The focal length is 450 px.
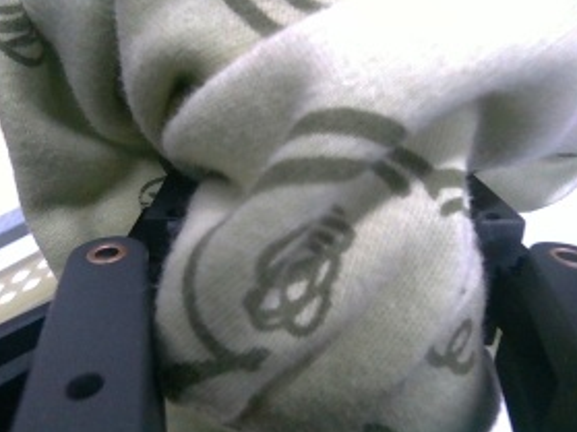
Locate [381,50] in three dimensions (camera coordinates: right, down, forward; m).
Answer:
(0.014, -0.026, 0.070)

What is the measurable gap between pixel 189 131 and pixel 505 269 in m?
0.07

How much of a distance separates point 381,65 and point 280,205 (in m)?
0.03

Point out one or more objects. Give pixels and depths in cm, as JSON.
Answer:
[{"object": "cloth", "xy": [311, 203], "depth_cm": 7.0}]

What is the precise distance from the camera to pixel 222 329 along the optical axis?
72mm

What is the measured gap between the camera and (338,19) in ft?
0.24

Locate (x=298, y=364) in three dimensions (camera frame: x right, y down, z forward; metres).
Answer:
(0.002, 0.024, 0.070)

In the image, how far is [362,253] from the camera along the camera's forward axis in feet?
0.23

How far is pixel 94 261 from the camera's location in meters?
0.08

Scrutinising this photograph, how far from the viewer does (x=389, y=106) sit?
6.8 centimetres

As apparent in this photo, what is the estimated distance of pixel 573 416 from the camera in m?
0.06

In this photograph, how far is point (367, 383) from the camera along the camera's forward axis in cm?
6.8

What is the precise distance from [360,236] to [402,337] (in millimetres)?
17

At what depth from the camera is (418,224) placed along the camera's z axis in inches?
2.82
